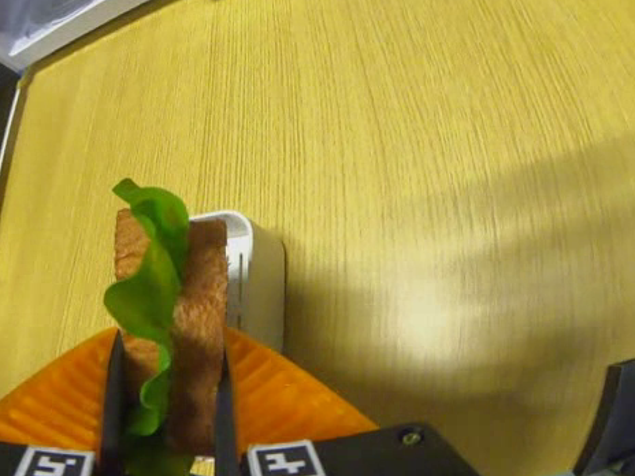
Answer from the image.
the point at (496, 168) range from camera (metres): 0.233
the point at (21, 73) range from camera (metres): 0.423
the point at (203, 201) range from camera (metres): 0.294
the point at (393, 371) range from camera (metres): 0.225
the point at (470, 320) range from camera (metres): 0.219
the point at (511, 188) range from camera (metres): 0.228
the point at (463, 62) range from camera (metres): 0.253
